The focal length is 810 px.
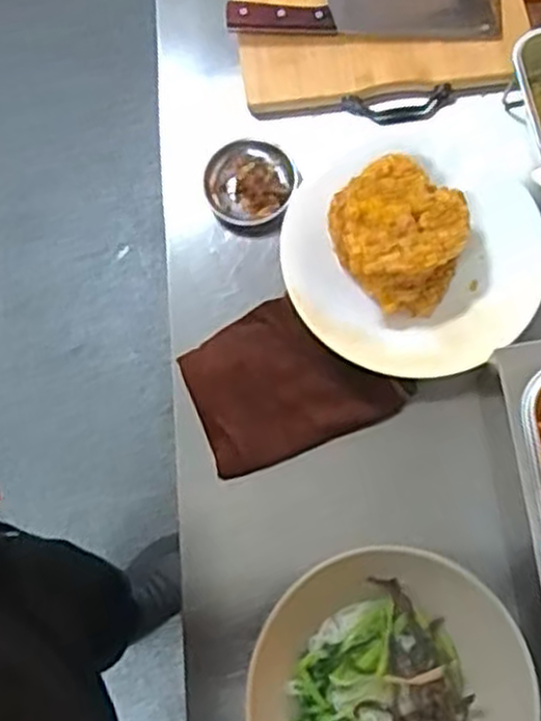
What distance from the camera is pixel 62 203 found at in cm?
172.7

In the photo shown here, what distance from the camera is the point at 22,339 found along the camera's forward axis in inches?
65.98

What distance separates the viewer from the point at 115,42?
1.747 metres

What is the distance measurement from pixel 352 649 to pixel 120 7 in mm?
1551

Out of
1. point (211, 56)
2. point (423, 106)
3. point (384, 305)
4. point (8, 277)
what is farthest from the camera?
point (8, 277)

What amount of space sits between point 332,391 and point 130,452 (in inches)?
35.93

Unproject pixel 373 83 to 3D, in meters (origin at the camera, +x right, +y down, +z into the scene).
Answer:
(0.106, -0.287, 0.809)

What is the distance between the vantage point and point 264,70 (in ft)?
2.701

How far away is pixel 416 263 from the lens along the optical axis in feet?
2.277

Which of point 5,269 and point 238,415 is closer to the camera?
point 238,415

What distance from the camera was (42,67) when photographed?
5.937ft

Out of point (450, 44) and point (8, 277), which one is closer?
point (450, 44)

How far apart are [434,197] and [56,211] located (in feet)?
3.930

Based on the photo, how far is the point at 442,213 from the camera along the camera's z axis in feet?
2.297

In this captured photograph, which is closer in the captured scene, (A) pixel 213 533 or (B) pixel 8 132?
(A) pixel 213 533

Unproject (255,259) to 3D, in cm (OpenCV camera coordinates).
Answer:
(-1.4, -10.2, 80.4)

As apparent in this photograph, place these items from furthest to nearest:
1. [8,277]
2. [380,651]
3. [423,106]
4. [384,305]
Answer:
[8,277], [423,106], [384,305], [380,651]

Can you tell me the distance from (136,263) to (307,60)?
2.931 feet

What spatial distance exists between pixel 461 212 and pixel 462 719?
409mm

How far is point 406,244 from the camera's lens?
70.3 cm

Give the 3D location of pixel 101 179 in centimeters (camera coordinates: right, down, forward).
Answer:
(-35.9, -38.8, 172.0)

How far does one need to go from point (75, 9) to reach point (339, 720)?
65.87 inches

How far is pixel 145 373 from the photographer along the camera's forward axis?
5.222 ft
